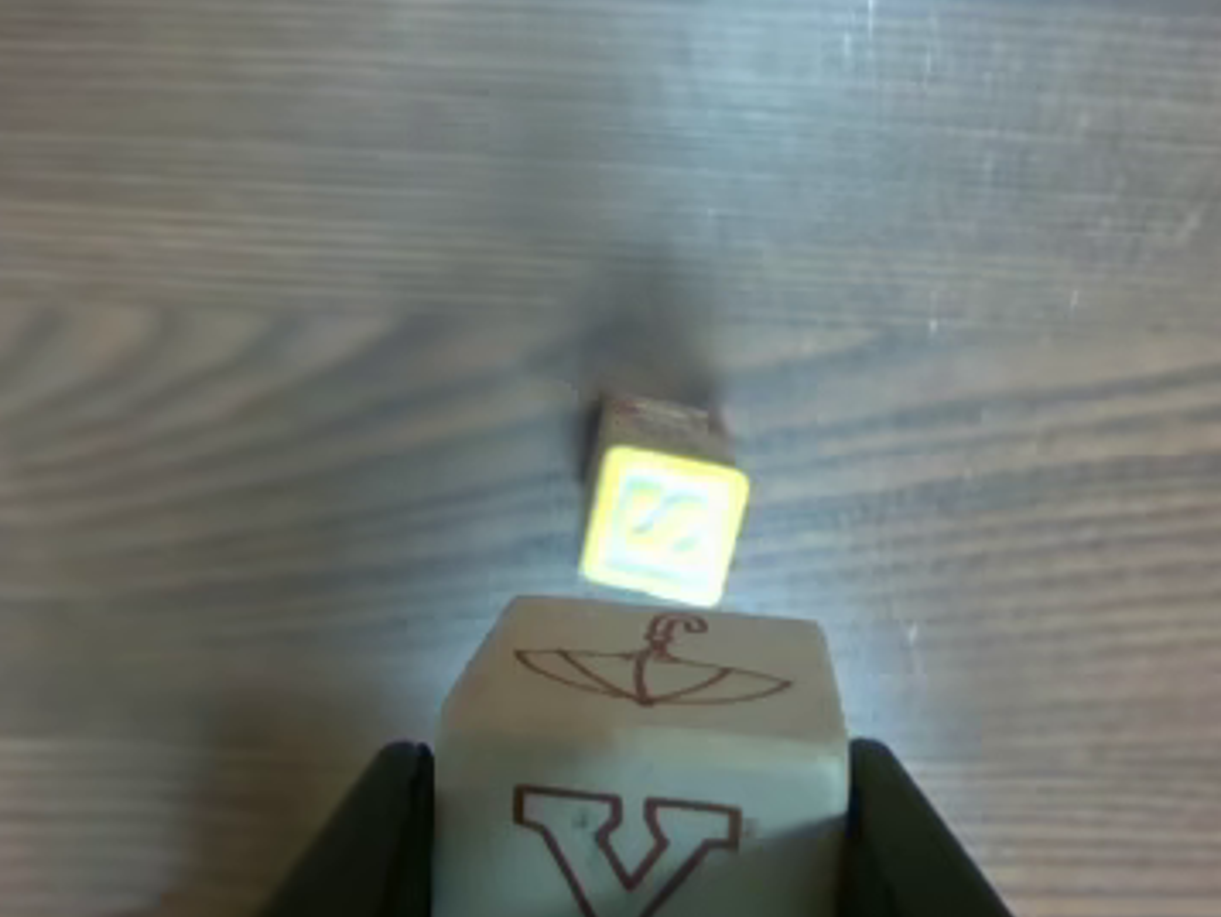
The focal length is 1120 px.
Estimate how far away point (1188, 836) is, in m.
0.32
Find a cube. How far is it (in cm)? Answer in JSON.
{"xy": [641, 775], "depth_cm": 8.0}
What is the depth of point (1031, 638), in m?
0.30
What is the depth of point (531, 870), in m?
0.08
